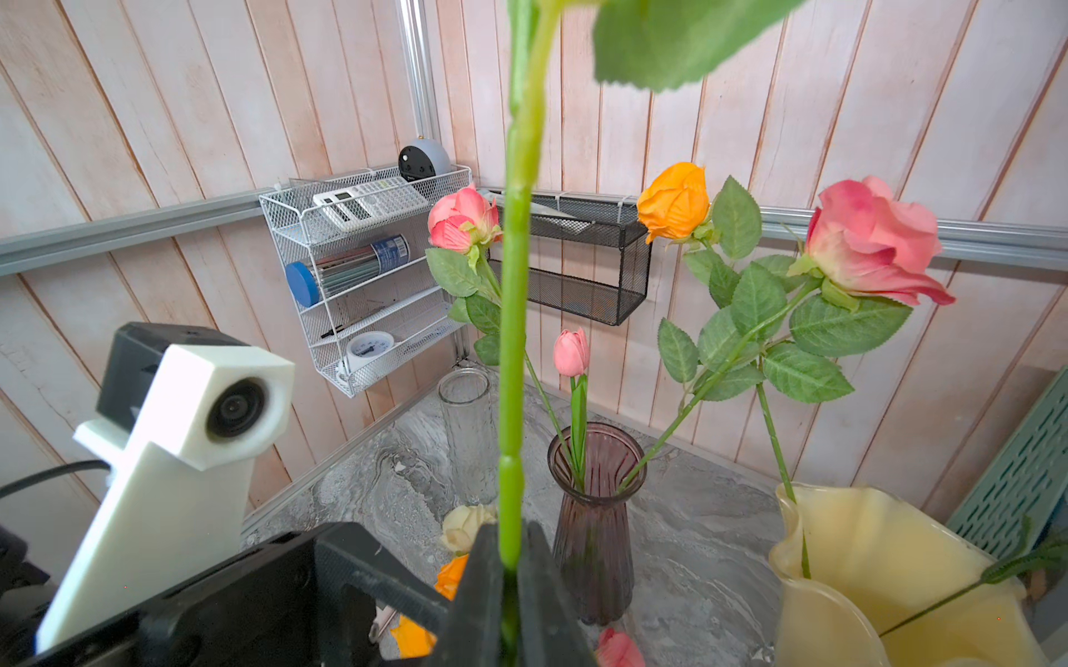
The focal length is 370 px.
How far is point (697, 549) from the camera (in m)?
0.517
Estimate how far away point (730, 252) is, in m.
0.300
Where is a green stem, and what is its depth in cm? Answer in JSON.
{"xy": [509, 529], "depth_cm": 7.7}
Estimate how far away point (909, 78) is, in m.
0.386
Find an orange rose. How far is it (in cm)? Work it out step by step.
Location: (673, 204)
Endpoints: (667, 169), (679, 239)
Apparent span = √((679 - 667)² + (239 - 169)²) = 71 px
Real span ≈ 5.9 cm
Depth = focal length · real span / apparent span = 370 · 5.9 / 71 = 30.7 cm
